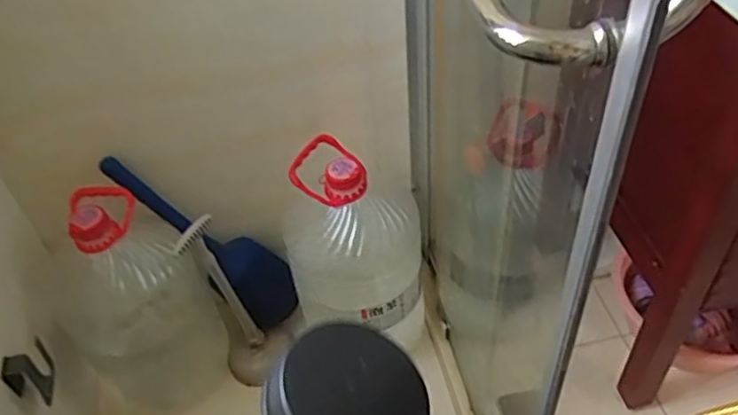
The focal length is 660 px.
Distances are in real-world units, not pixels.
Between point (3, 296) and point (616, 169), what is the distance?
97.5 cm

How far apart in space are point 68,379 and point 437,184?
2.546 feet

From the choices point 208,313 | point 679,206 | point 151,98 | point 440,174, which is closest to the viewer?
point 679,206

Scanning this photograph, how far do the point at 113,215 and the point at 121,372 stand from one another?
14.44 inches

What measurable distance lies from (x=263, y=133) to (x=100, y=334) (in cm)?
46.8

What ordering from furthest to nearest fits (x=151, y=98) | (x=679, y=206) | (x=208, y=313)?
(x=208, y=313) → (x=151, y=98) → (x=679, y=206)

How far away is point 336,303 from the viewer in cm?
112.2

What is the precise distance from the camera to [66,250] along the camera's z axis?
1212mm

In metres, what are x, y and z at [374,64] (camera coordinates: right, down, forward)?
(0.010, -0.240, 1.115)

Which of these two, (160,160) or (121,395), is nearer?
(160,160)

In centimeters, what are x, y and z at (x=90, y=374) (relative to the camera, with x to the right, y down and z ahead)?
(-53.1, 31.9, 126.9)

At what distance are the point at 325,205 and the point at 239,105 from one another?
222 millimetres

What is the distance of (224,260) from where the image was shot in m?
1.249

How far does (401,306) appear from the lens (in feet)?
3.984

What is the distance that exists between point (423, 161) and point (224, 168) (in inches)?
14.37

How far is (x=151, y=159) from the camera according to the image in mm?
1152

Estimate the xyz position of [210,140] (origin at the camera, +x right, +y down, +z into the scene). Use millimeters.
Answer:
(-272, -115, 1142)

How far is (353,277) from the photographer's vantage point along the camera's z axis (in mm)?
1109

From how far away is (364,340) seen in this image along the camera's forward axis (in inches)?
14.26

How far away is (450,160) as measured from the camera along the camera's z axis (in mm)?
1186

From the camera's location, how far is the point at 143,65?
103.2 cm

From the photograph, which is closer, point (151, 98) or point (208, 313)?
point (151, 98)

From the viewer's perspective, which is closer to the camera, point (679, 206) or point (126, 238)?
point (679, 206)
